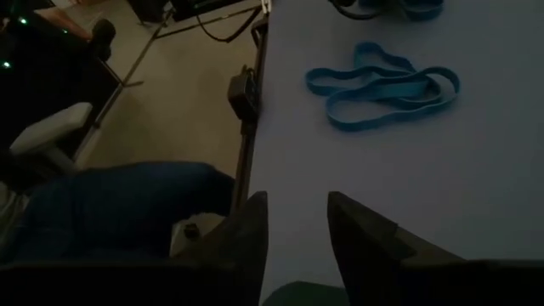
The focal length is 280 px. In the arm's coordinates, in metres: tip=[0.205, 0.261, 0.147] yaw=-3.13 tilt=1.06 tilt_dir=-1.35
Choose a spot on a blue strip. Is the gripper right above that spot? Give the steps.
Blue strip: at (403, 88)
Spot straight below the gripper: (352, 288)
Error right in the image: about 0.093 m
Error up in the image: about 0.207 m
Image right, in the arm's axes = (cos(yaw), sin(yaw)) = (cos(-3.13), sin(-3.13)) = (-1.000, -0.012)
Image up, in the arm's axes = (-sin(yaw), cos(yaw)) = (0.012, -1.000)
Move = error right * image right + error up * image up = 0.093 * (-1.000, -0.012) + 0.207 * (0.012, -1.000) = (-0.091, -0.208) m
Target = tip + move = (0.205, 0.261) + (-0.091, -0.208) = (0.114, 0.053) m
Distance to move = sqrt((-0.091)^2 + (-0.208)^2) = 0.227 m
Lined up (within 0.02 m)? 0.227 >= 0.02, so no
